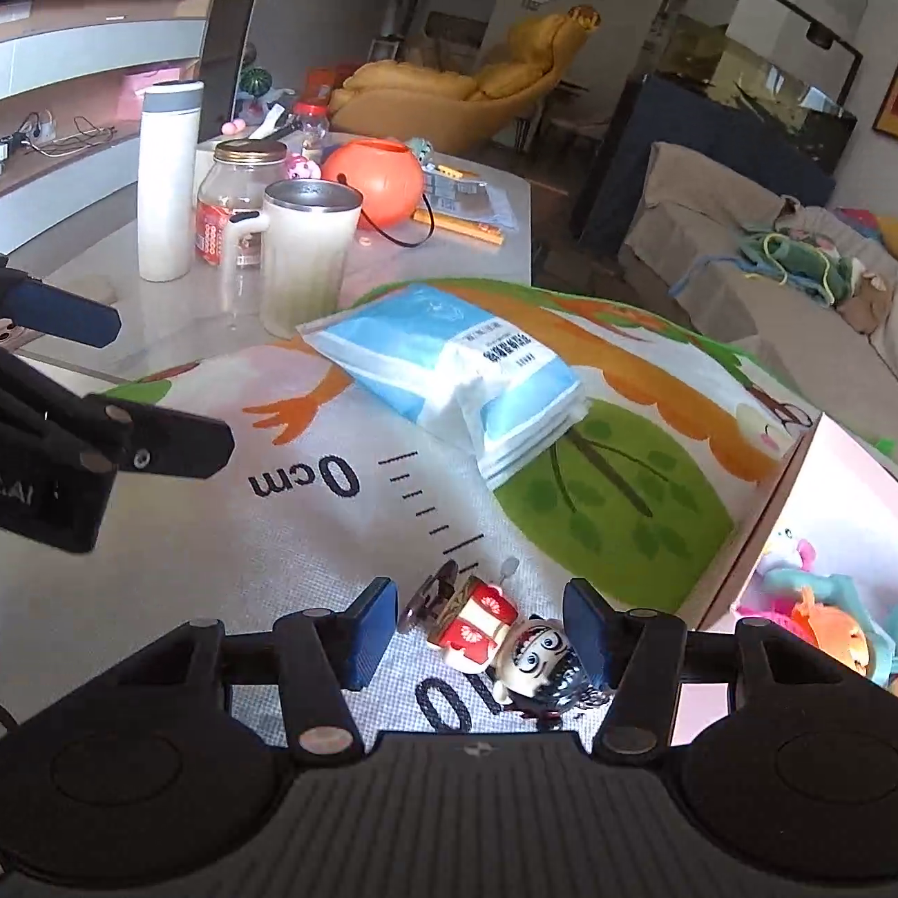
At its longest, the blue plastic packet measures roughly 108 millimeters.
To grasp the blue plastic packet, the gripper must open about 67 millimeters.
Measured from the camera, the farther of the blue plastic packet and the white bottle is the white bottle.
